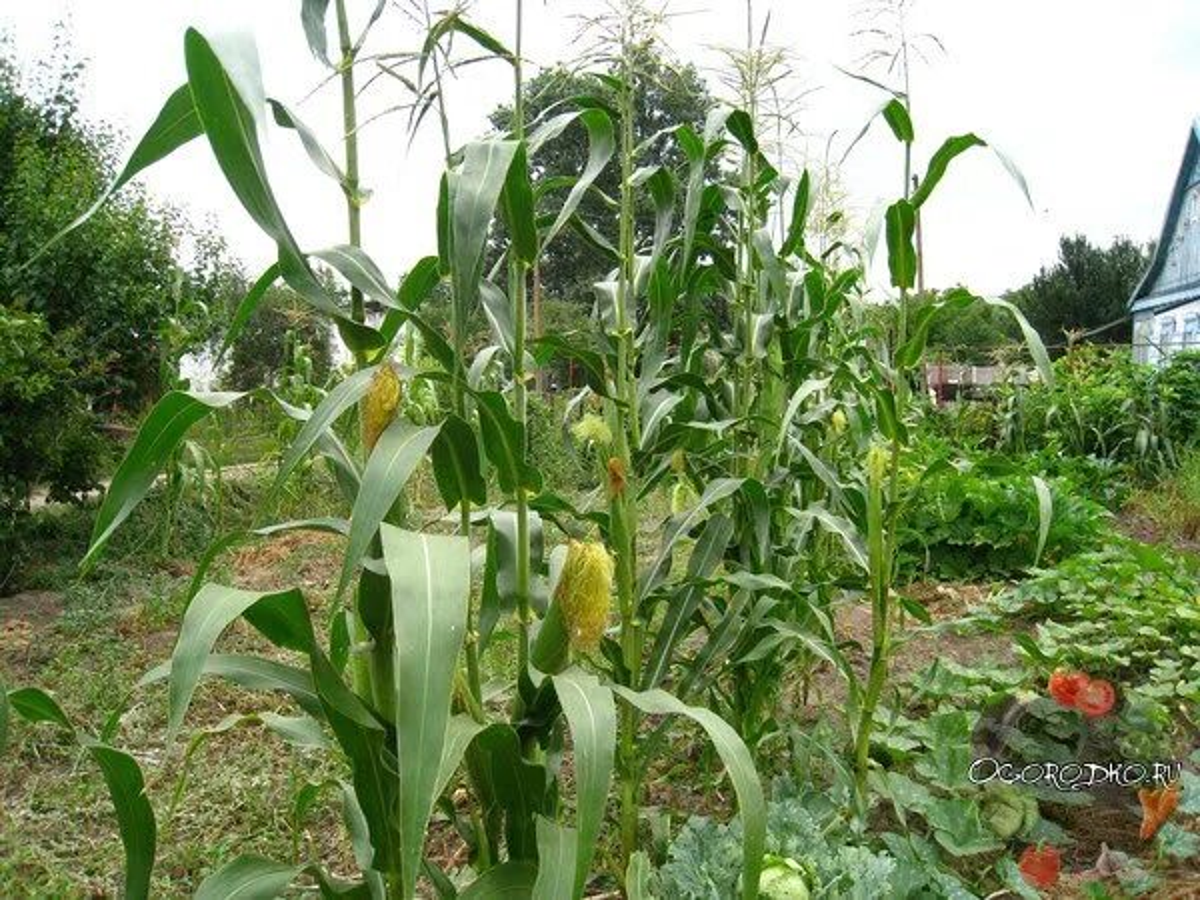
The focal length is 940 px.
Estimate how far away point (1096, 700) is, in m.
2.119
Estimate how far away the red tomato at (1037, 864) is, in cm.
175.0
